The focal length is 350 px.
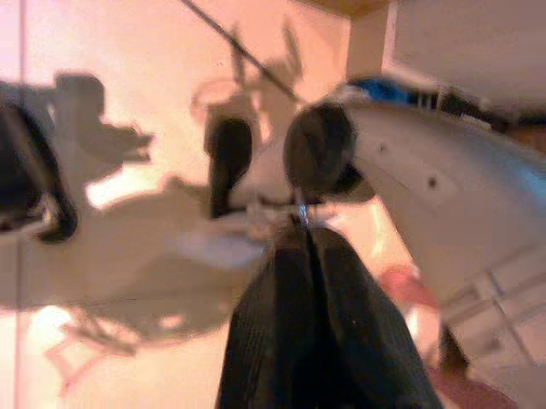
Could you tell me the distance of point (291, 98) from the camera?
0.648 m

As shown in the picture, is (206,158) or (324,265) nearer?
(324,265)

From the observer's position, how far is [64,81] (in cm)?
46.5

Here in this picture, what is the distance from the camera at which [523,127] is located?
915 mm

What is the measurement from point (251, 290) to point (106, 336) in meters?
0.595

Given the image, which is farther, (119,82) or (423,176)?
(119,82)

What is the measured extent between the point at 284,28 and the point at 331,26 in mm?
107

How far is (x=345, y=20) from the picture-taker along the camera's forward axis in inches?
26.27

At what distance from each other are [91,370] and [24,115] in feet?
1.339

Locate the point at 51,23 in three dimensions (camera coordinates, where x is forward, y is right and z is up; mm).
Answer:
(443, -292, 235)

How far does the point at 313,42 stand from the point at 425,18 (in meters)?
0.198

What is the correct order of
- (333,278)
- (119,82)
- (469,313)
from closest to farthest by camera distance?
(333,278)
(469,313)
(119,82)

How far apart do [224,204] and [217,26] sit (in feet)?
0.924

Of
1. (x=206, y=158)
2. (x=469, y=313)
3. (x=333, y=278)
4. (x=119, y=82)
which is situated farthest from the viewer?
(x=206, y=158)

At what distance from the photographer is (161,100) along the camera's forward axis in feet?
1.749

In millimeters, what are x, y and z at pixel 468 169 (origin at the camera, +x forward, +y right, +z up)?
(173, 96, 18)

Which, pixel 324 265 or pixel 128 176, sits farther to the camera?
pixel 128 176

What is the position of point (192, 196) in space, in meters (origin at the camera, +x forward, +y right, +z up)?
(0.590, -0.145, 0.014)

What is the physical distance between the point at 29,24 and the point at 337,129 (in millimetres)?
432

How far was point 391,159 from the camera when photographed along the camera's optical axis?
219 millimetres

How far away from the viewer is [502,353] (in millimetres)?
157

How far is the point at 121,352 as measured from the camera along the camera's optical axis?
0.580 m

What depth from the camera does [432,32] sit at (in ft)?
1.987
